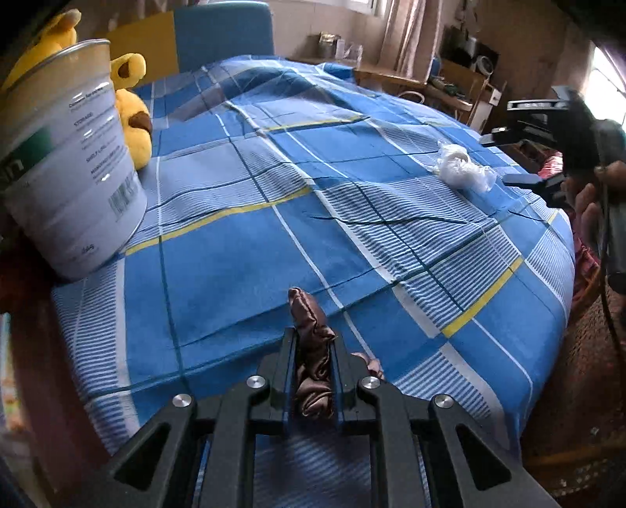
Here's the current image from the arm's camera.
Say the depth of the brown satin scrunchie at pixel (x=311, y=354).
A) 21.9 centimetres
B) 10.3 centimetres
B)
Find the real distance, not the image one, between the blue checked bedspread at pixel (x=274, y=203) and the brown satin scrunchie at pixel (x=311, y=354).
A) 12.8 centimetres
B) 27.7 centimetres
A)
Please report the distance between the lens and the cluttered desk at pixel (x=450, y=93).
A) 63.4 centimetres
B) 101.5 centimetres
B)
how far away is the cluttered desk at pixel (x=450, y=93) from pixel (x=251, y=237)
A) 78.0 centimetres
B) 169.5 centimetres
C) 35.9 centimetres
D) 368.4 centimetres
B)
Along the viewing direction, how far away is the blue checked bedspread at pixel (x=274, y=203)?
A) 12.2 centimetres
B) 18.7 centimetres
B)
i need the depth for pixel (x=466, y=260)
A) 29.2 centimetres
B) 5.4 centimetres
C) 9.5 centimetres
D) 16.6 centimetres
D)
